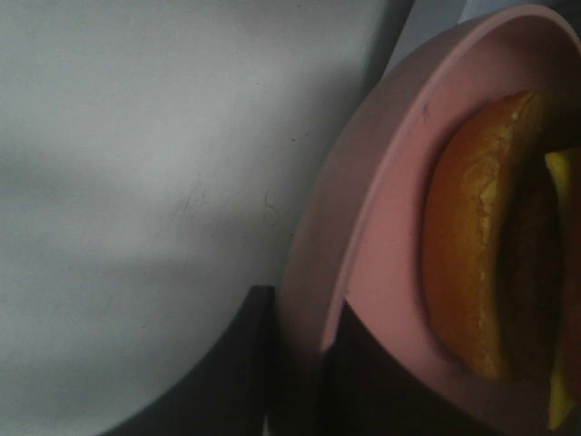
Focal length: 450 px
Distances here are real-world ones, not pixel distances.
The direct distance between the point at (382, 21) and the point at (87, 123) works out to 142 millimeters.
The distance between the camera and the point at (87, 123) comes out to 147 millimeters.
From the camera's viewpoint, the closer of the point at (358, 388) and the point at (517, 351) is the point at (358, 388).
In camera coordinates, the point at (382, 21) has a depth of 216 millimeters.
The distance between the lens and the point at (185, 146) is 168 millimeters.
